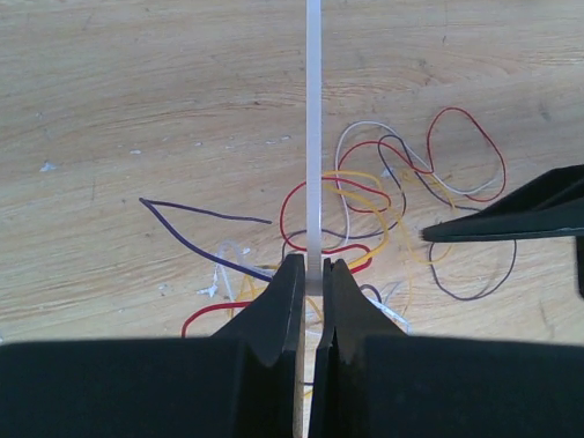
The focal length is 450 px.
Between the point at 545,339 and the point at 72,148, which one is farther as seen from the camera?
the point at 545,339

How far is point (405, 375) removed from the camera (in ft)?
0.11

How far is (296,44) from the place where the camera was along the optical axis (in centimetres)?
43.9

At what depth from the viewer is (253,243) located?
1.309 ft

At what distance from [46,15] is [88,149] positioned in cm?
11.9

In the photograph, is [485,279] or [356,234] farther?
[485,279]

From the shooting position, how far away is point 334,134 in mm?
435

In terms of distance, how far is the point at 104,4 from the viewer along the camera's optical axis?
1.303 ft

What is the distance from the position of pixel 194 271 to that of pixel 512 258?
0.33m

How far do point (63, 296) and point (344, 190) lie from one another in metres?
0.25

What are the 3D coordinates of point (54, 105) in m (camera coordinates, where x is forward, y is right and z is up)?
(0.375, -0.192, 0.092)

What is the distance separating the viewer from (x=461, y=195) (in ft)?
1.51

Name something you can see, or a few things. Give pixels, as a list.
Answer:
- thin whitish plastic zip tie (312, 112)

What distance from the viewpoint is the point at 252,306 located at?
9.8 centimetres

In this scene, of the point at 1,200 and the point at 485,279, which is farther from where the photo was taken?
the point at 485,279

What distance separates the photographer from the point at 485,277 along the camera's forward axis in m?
0.45

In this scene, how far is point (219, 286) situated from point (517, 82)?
0.40 m

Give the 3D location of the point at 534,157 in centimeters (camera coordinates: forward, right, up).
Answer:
(49.4, 27.4, 6.9)
